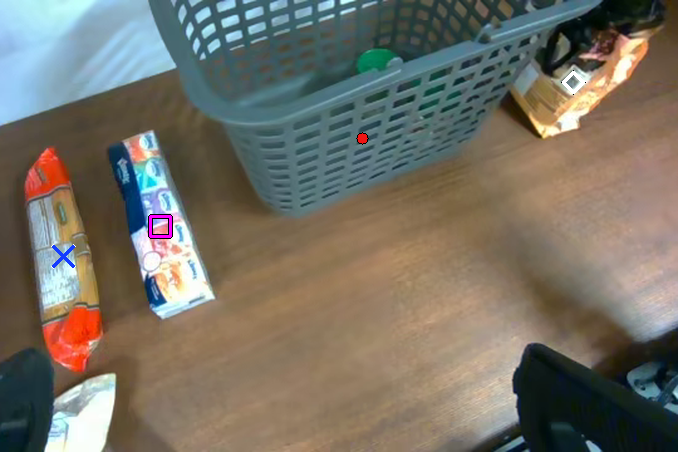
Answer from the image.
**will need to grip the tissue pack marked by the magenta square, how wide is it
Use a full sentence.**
In reality, the tissue pack marked by the magenta square is 7.5 cm wide.

